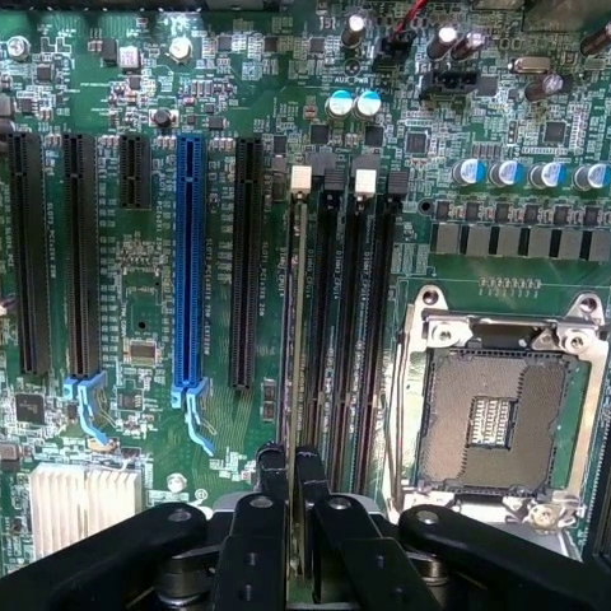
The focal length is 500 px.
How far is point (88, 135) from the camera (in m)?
0.17
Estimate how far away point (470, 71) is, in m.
0.16
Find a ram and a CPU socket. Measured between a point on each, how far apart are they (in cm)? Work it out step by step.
Ram: pixel (294, 330), depth ≈ 18.5 cm
CPU socket: pixel (498, 407), depth ≈ 18.8 cm
Offset across the image ≈ 8.3 cm
Depth offset = 18.8 − 18.5 = 0.3 cm
Straight-line distance = √(offset across the image² + depth offset²) = √(8.3² + 0.3²) = 8.3 cm
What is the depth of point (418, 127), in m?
0.17
